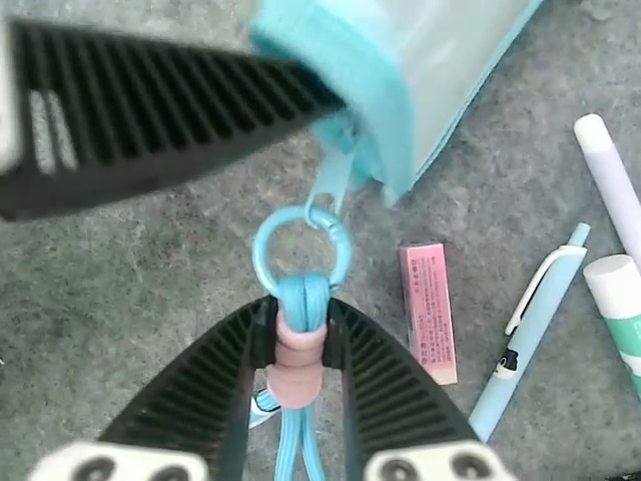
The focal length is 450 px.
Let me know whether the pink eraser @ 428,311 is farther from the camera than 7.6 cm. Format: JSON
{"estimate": true}
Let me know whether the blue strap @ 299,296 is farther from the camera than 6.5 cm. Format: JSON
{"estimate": true}
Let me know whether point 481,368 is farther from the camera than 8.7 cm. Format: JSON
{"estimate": true}
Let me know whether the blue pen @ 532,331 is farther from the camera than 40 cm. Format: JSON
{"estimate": false}
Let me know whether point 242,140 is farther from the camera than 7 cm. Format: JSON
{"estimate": true}
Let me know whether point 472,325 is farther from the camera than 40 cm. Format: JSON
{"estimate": false}
